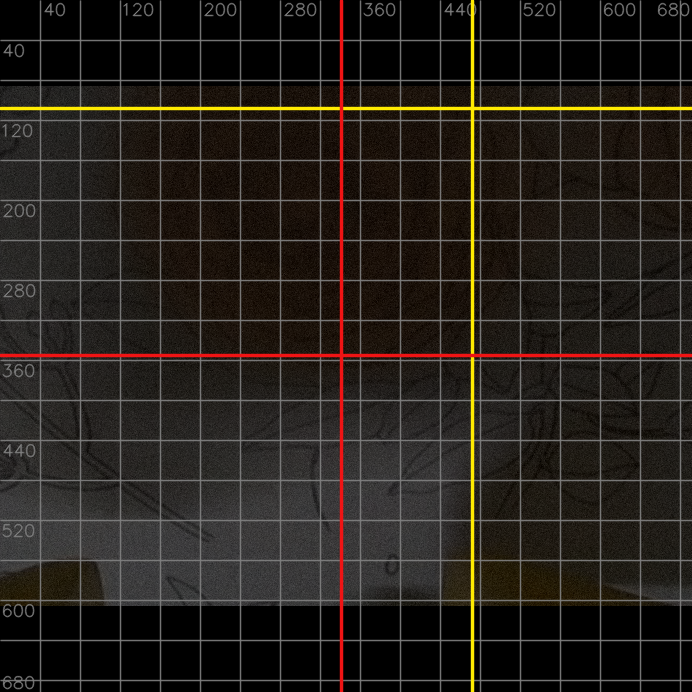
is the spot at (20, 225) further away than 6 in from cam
no
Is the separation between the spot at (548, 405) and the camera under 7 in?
yes
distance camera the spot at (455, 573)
3.6 in
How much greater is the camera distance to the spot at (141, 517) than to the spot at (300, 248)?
0.8 in
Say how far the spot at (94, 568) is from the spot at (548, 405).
2.0 in
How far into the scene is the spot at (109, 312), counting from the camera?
3.4 in
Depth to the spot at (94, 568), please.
3.5 in
